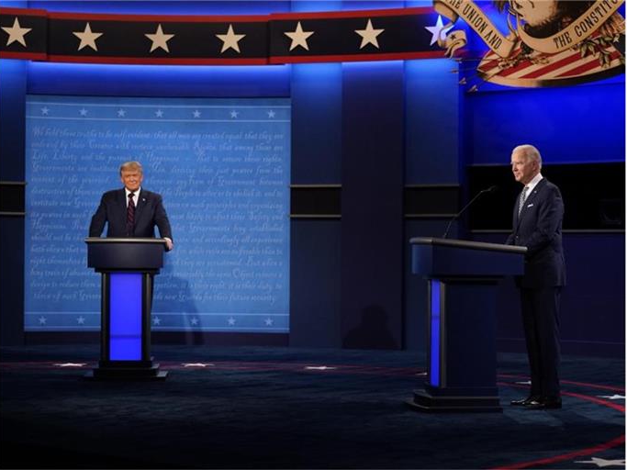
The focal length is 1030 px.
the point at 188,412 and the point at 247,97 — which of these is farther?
the point at 247,97

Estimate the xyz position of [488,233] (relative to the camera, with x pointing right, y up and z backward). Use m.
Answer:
(1.71, 0.01, -10.06)

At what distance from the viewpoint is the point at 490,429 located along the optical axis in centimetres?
547

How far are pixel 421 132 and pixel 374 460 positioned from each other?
19.4ft

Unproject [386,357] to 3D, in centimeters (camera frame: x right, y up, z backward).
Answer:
(66, -112, -941)

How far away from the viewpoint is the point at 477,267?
6.03m

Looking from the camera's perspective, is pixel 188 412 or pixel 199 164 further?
pixel 199 164

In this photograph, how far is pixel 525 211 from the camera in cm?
626

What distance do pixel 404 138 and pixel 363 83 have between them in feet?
2.21

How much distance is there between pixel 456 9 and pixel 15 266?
16.4 feet

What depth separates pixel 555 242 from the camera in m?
6.19

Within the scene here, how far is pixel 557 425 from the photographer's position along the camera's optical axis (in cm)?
560

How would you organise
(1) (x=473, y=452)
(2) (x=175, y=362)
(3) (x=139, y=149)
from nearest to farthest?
(1) (x=473, y=452) → (2) (x=175, y=362) → (3) (x=139, y=149)

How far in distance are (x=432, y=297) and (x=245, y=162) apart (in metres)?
4.57

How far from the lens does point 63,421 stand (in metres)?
5.52

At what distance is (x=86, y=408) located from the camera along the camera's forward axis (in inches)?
237

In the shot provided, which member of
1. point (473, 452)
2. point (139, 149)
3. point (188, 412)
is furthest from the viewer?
point (139, 149)

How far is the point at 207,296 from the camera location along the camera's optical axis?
1053 centimetres

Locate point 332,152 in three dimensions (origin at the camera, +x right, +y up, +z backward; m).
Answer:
(0.19, 0.82, -10.30)

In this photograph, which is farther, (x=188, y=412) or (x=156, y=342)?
(x=156, y=342)

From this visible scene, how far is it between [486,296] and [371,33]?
4.52 meters

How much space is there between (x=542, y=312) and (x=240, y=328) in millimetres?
4861

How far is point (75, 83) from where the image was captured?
10.4 meters
